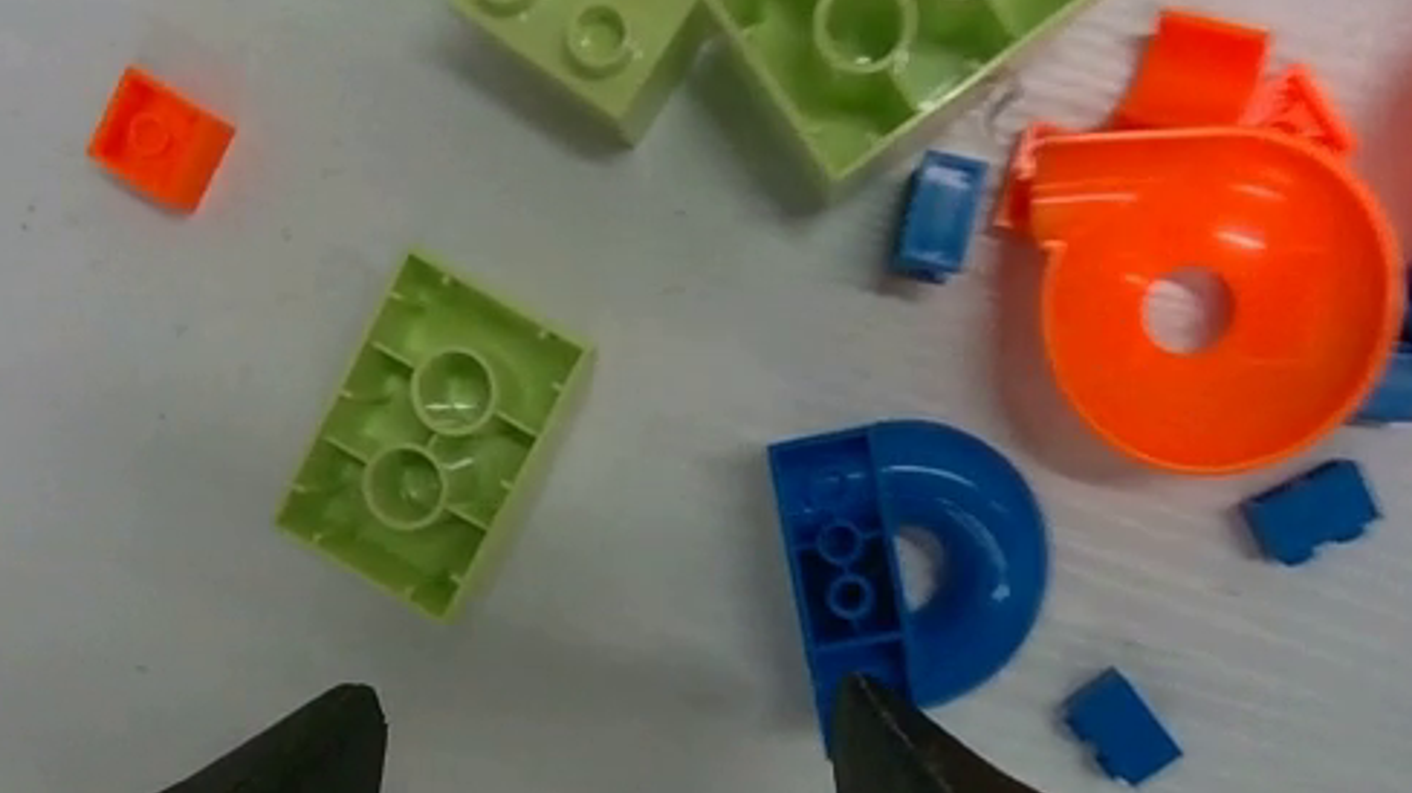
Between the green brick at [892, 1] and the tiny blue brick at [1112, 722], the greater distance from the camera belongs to the tiny blue brick.
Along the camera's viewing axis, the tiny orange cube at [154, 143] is 0.179 metres out.
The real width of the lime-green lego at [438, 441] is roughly 0.032 metres.
